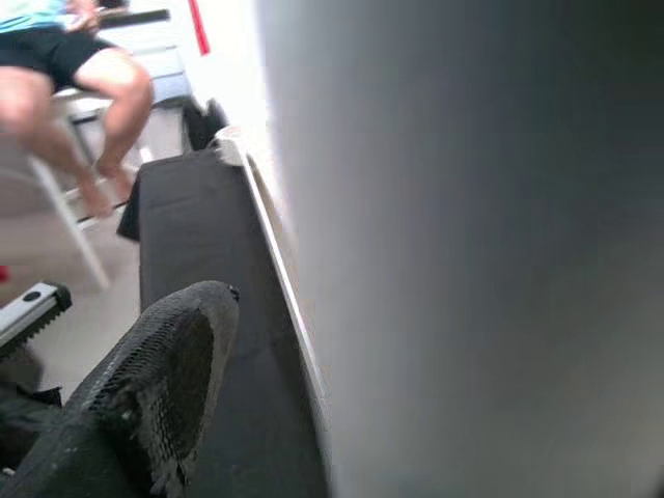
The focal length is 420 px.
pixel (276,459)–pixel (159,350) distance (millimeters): 179
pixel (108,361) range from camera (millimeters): 64
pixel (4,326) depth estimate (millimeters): 166
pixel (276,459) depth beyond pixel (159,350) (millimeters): 152
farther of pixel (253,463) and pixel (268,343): pixel (268,343)
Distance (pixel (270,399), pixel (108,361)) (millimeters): 197
